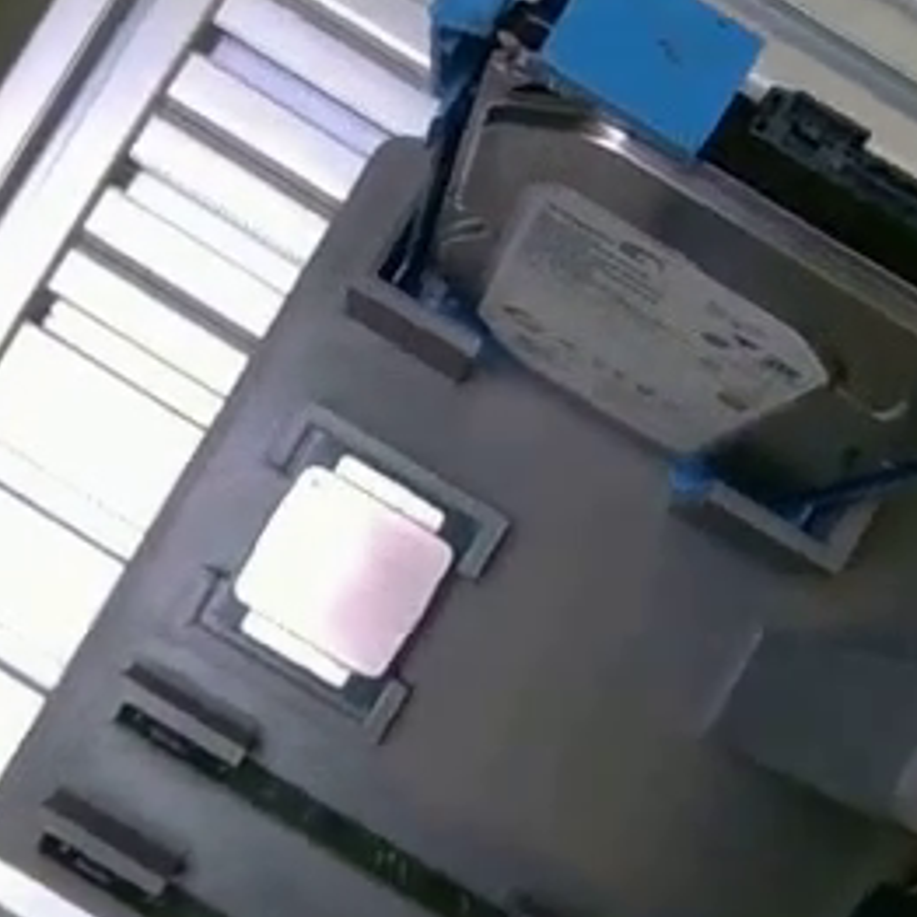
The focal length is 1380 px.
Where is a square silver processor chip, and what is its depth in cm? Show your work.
Location: (348, 568)
Endpoints: (304, 644), (394, 485)
Size in pixels = √((394 − 304)² + (644 − 485)²) = 183 px
True size ≈ 4.3 cm
Distance from the camera = focal length × true size ÷ size in pixels = 1380 × 4.3 ÷ 183 = 32.4 cm
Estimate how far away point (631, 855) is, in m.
0.340
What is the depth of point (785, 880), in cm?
33.8
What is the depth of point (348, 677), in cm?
33.0
